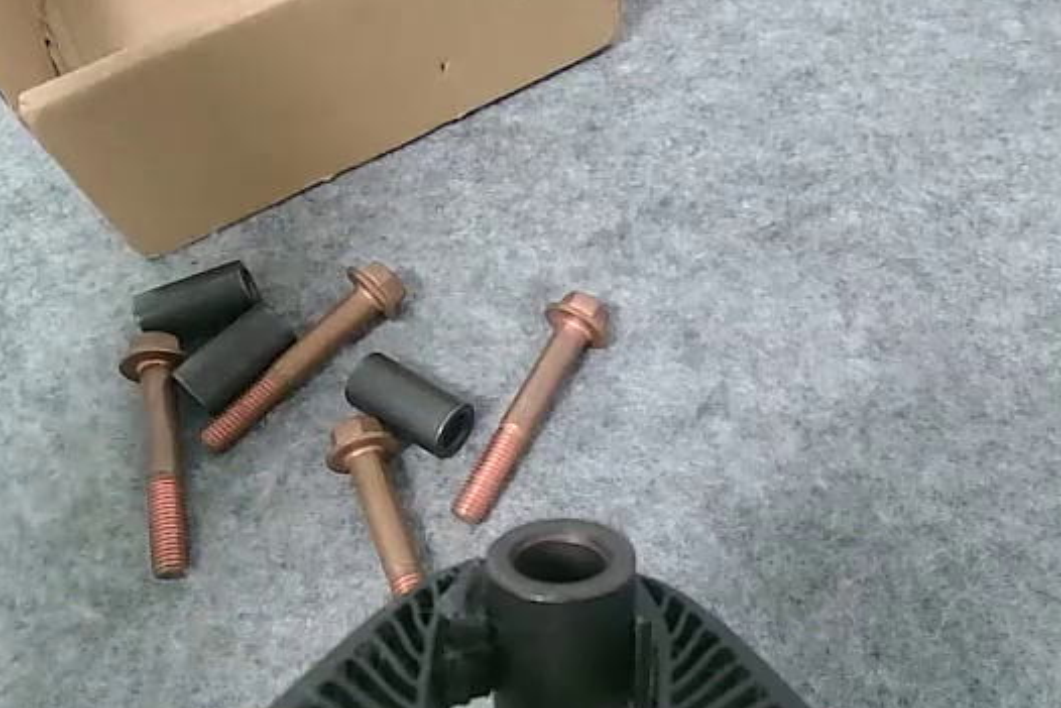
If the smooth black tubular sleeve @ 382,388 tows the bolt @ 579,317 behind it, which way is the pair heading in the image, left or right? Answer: left
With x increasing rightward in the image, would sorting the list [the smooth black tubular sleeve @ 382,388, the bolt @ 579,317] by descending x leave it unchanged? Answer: no
